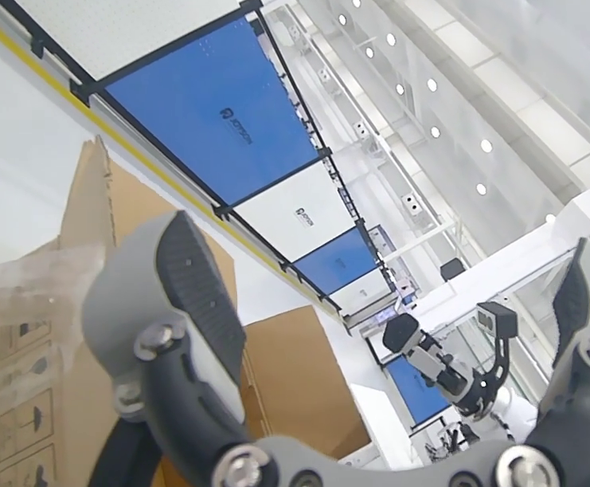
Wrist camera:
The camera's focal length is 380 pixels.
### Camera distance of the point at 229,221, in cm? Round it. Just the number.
367

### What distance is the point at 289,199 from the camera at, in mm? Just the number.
3782

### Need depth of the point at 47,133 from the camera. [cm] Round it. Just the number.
195

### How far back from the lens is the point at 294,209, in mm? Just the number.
3901

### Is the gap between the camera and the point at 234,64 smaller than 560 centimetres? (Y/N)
Y

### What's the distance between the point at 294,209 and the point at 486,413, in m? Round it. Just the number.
3.50

